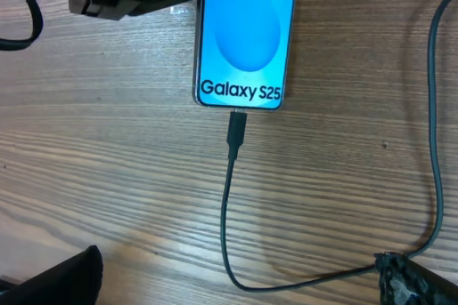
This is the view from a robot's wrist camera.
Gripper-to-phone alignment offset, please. Adjust 0.015 metres to the right and 0.077 metres up.
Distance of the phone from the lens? Estimated at 0.200 metres.
